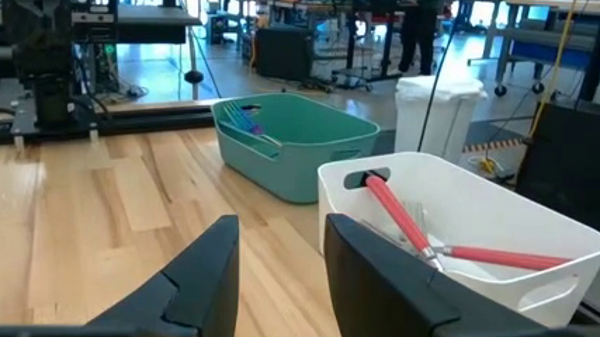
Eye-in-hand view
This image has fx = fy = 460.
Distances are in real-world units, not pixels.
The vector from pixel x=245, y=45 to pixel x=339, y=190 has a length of 4.9 m.
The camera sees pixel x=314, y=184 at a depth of 0.5 m.
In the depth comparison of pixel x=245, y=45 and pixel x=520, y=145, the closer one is pixel x=520, y=145.
